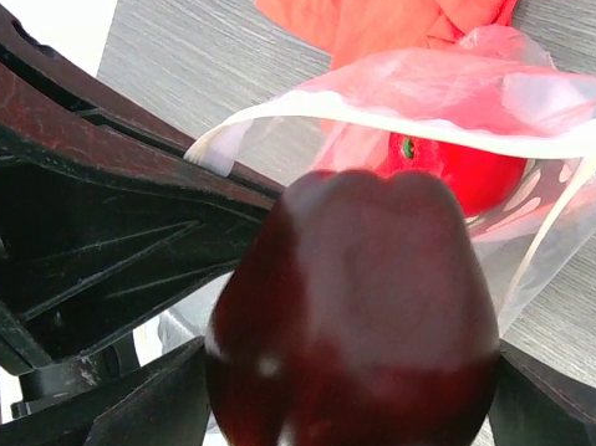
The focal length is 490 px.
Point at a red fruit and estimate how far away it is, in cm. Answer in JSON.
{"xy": [353, 339], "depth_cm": 10.3}
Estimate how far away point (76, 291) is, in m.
0.116
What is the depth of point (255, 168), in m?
0.429
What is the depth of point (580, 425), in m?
0.084
